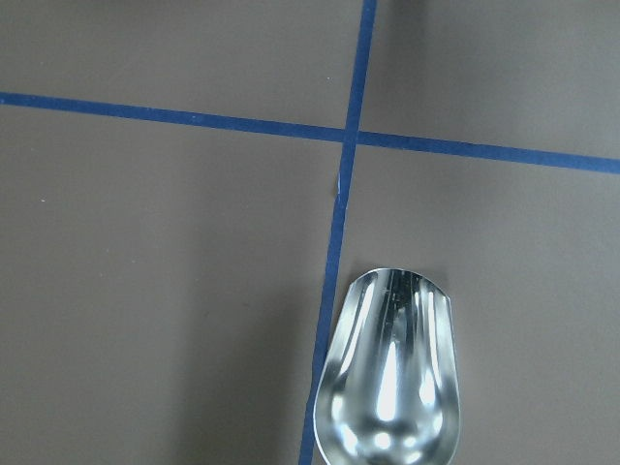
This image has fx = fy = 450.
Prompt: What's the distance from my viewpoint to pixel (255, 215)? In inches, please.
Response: approximately 14 in

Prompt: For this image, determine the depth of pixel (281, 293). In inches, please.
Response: approximately 14 in

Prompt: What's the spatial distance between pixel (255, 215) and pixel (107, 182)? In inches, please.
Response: approximately 5 in

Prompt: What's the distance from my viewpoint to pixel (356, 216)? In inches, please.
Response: approximately 13 in

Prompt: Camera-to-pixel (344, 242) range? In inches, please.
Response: approximately 13 in

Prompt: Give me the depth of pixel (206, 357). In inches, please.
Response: approximately 14 in

